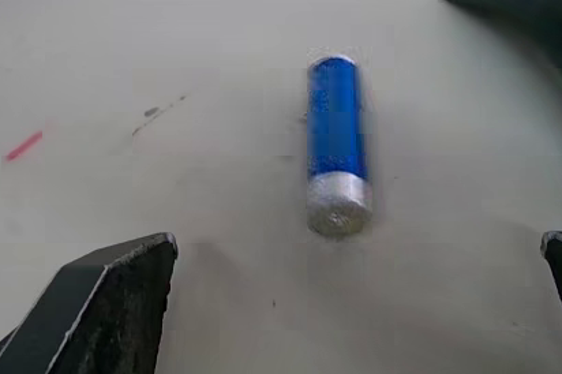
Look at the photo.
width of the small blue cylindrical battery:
1.2cm
